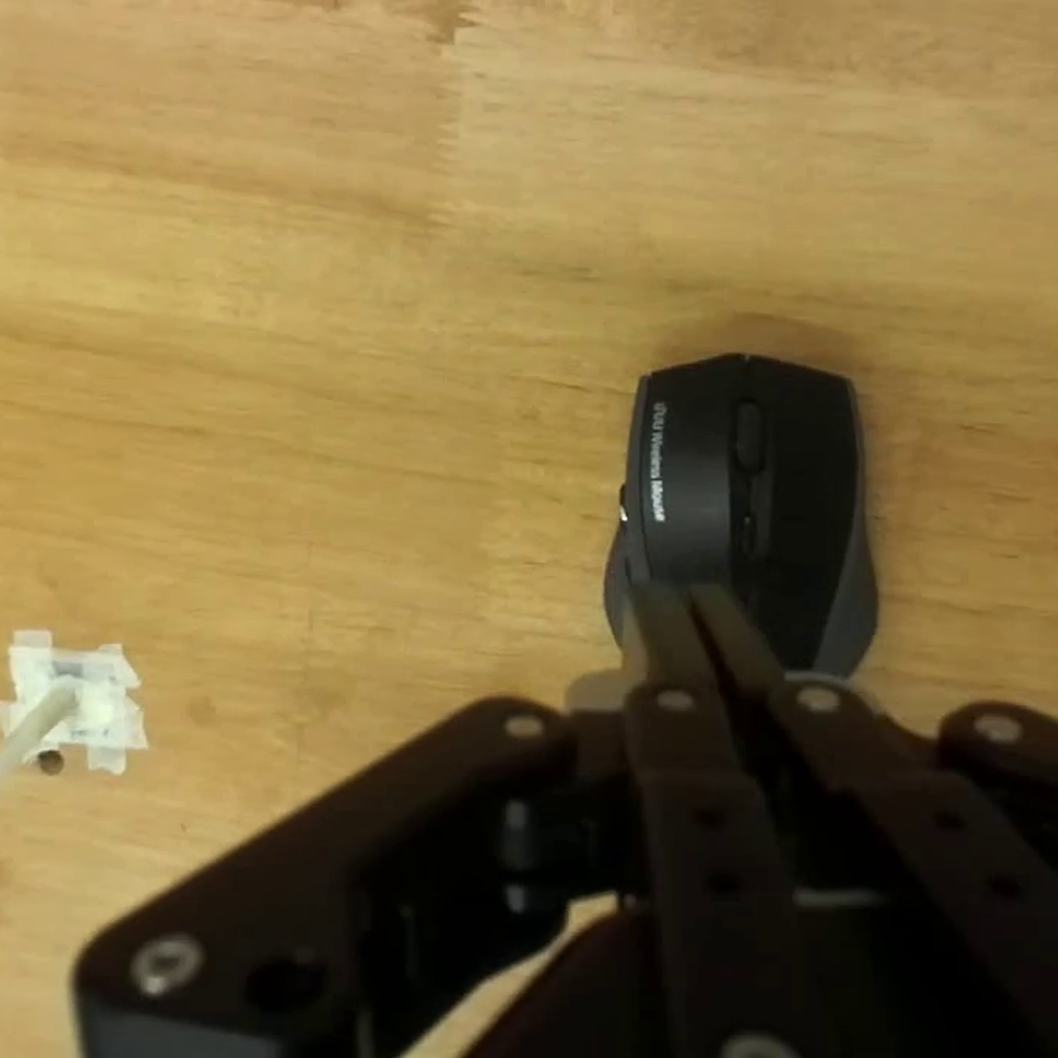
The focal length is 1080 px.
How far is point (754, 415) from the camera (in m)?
0.259
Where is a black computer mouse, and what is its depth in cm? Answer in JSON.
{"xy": [745, 465], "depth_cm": 26.0}
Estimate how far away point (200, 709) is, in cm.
33.5
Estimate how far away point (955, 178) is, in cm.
26.5
